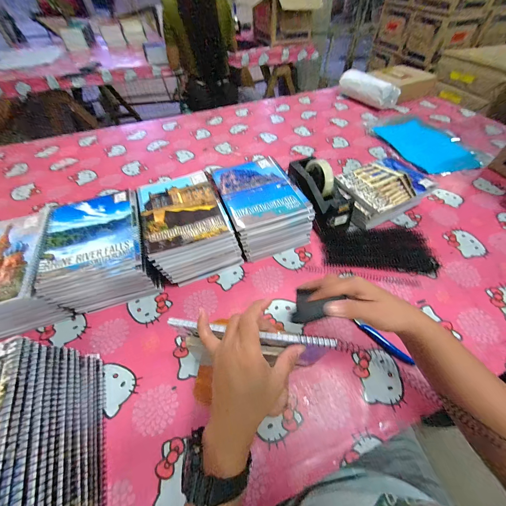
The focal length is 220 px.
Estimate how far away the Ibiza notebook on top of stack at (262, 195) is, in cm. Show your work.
Edges: (212, 171), (309, 232)
Actual size ≈ 24.7 cm
Size in pixels = √((309 - 212)² + (232 - 171)²) = 115 px
Depth = focal length · actual size / size in pixels = 220 · 24.7 / 115 = 47.3 cm
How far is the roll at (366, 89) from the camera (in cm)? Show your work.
Edges: (340, 77), (397, 101)
Actual size ≈ 27.3 cm
Size in pixels = √((397 - 340)² + (101 - 77)²) = 62 px
Depth = focal length · actual size / size in pixels = 220 · 27.3 / 62 = 96.9 cm
